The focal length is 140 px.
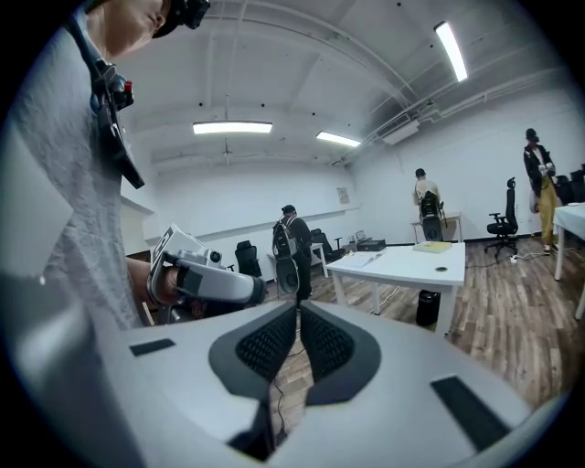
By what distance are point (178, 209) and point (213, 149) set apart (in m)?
1.53

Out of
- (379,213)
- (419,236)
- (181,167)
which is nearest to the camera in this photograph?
(181,167)

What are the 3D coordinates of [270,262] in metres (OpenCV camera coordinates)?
(-0.700, 0.664, 3.247)

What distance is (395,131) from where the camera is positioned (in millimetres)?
2325

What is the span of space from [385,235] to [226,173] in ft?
15.78

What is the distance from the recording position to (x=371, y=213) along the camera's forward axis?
425.7 cm

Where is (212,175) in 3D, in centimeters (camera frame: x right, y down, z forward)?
(-202.9, -141.3, 277.0)

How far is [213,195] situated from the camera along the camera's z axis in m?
2.78

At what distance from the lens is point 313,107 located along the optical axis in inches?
82.78

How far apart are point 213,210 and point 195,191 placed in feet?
2.09

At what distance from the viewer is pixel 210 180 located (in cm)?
275.5

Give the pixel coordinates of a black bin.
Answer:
[428,309]

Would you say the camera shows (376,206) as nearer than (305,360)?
No

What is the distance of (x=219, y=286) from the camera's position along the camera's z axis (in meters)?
0.11

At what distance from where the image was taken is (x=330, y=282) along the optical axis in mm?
2494

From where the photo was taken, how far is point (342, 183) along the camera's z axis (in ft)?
14.46

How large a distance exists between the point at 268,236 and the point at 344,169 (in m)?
3.55

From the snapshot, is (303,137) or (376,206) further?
(376,206)
